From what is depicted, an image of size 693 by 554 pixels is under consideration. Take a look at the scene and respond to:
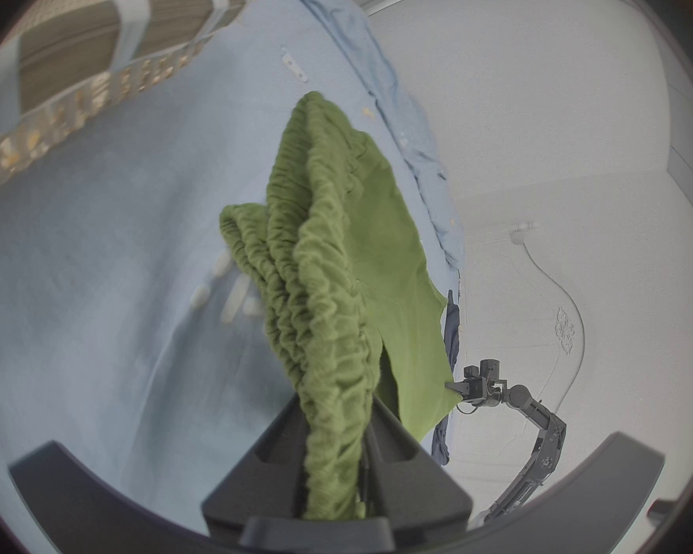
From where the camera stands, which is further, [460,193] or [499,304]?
[460,193]

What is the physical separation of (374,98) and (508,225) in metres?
1.270

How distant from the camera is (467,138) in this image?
1179 millimetres

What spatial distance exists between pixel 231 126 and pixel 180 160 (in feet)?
0.150

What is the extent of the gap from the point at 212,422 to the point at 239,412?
0.050 feet

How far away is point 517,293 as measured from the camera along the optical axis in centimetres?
90.5

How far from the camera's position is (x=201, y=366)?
76mm

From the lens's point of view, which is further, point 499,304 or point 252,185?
point 499,304

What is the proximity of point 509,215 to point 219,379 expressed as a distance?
1753 mm

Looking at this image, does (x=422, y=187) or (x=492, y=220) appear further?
(x=492, y=220)

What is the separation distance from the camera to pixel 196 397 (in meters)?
0.070

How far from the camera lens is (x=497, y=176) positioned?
4.378 ft

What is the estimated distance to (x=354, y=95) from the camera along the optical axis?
28.0 cm

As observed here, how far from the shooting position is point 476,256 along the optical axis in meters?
1.171

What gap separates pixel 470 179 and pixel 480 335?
1257mm

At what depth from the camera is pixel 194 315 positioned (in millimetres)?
76

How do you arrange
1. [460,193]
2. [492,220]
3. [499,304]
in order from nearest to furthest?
[499,304], [492,220], [460,193]

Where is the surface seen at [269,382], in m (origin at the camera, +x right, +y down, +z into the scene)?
(-0.044, 0.061, 0.105)

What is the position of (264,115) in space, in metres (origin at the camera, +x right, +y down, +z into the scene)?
(-0.060, -0.122, 0.121)

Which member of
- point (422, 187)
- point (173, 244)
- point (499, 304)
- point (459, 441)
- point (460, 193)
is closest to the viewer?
point (173, 244)

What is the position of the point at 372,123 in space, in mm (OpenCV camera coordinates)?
(51, -285, 326)

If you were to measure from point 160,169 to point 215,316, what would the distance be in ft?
0.246

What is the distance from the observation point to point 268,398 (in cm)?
10.1
